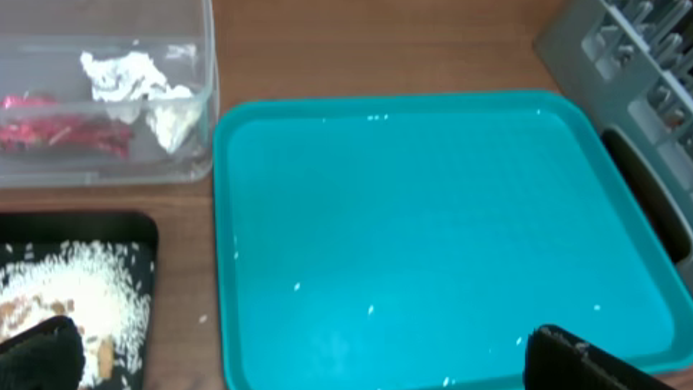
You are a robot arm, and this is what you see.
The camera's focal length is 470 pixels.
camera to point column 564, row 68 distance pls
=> About 56.7 centimetres
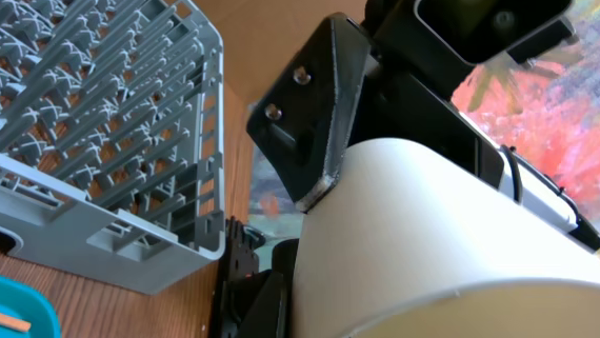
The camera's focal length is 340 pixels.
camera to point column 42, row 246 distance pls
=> About 28.5 centimetres
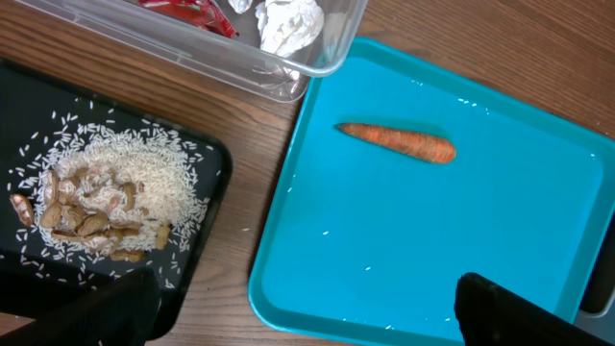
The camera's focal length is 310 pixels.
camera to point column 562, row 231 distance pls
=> About 39.1 centimetres
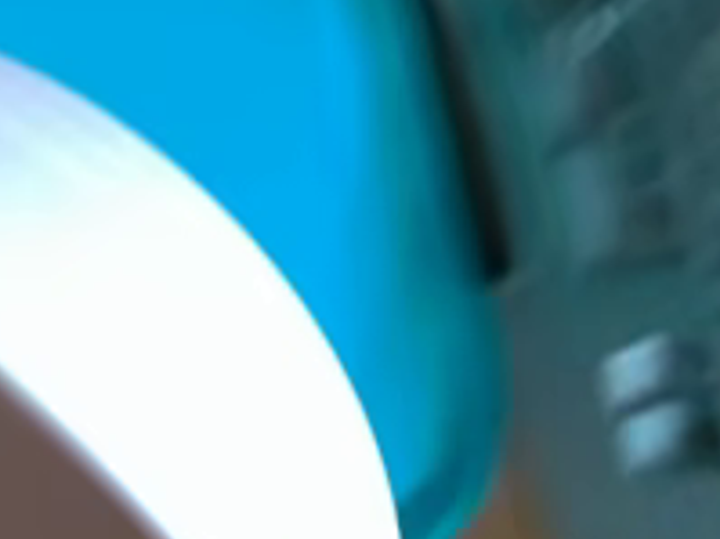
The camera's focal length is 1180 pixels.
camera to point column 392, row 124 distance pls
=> About 41.4 centimetres
